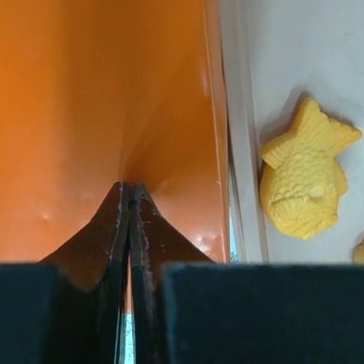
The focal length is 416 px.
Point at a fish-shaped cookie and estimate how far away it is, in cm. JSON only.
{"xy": [302, 177], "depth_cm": 17.6}
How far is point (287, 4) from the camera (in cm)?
16.3
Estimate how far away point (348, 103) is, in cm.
17.4
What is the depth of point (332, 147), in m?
0.17
